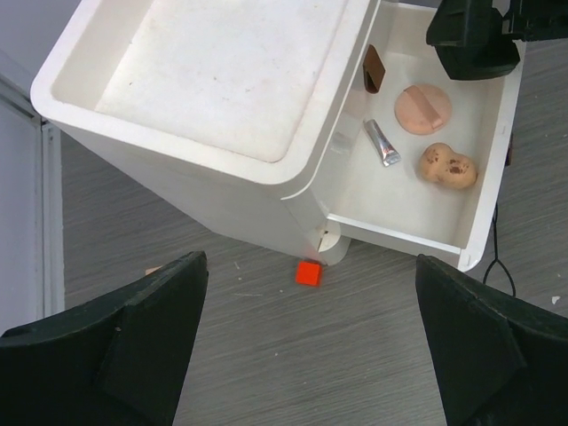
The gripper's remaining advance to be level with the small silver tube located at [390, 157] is 0.223 metres.
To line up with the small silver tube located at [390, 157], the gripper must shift right.
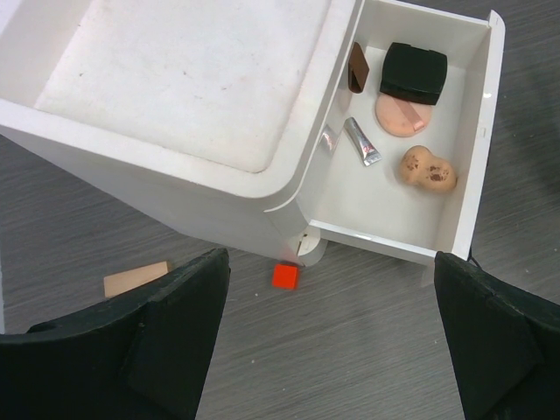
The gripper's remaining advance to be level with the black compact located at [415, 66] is 0.286 metres.
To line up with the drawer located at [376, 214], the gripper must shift right.
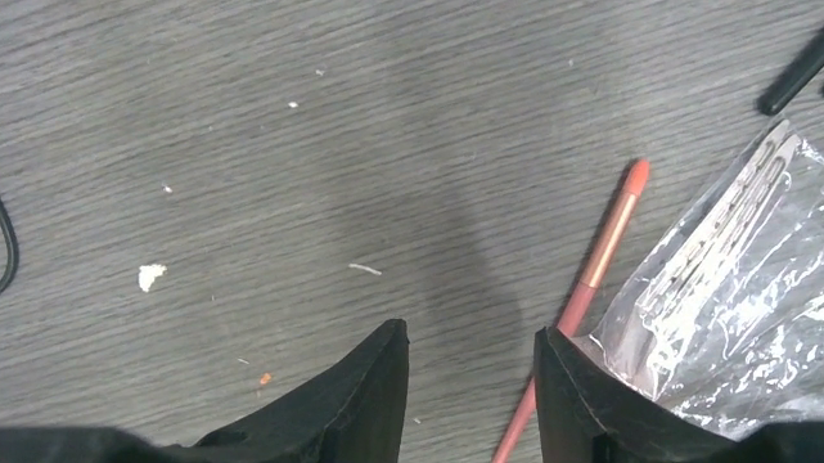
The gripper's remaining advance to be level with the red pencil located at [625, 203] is 0.036 metres.
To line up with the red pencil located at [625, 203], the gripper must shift right.
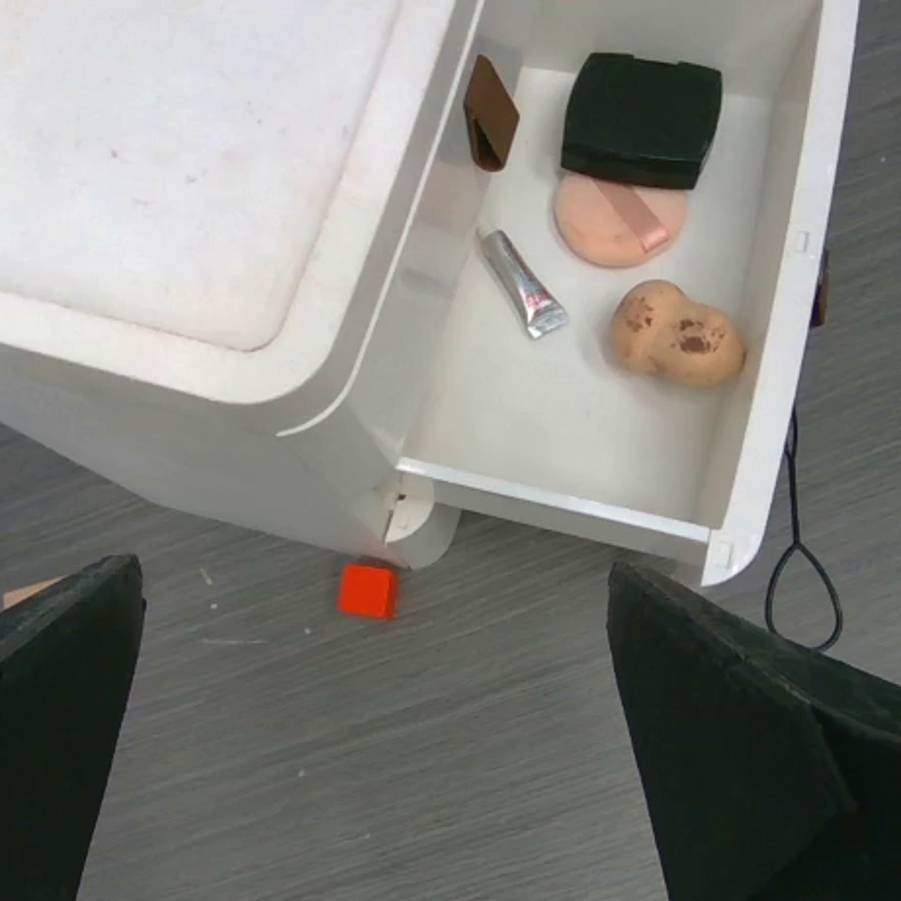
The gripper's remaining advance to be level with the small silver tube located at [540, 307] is 0.221 metres.
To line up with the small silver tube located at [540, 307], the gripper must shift right.
